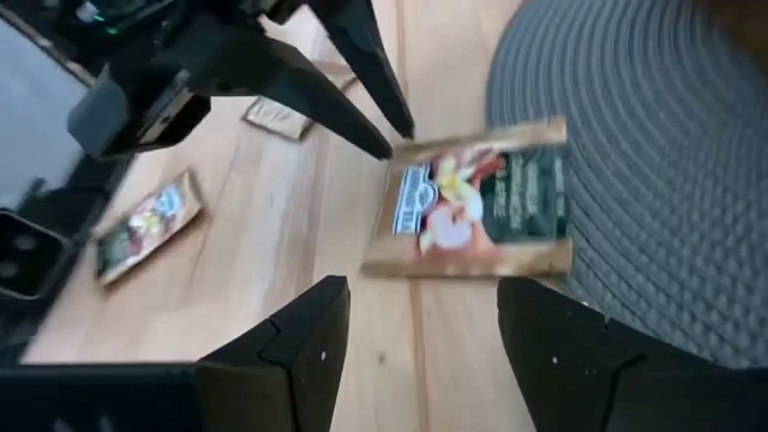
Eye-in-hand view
Please check if the fingers are aligned to the cinnamon packet at (270,115) within 50 mm. Return a boolean.
False
Would the hand remain short of the cinnamon packet at (270,115) following a 83 mm forward move along its axis? Return a boolean.
True
